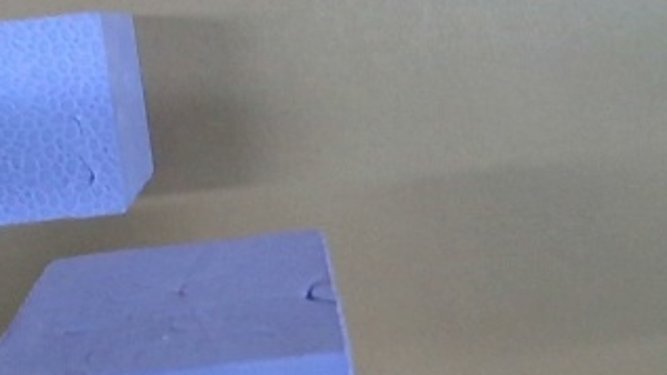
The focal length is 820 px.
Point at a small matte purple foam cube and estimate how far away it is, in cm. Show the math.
Position in the image: (28, 106)
Opposite edges: (18, 21), (42, 220)
Span in pixels = sqrt((42 - 18)^2 + (220 - 21)^2) = 200 px
Actual span: about 5.9 cm
Distance from the camera = focal length * actual span / span in pixels = 820 * 5.9 / 200 = 24.2 cm
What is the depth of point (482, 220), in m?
0.309
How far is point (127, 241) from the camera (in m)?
0.310
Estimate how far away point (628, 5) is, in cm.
29.6
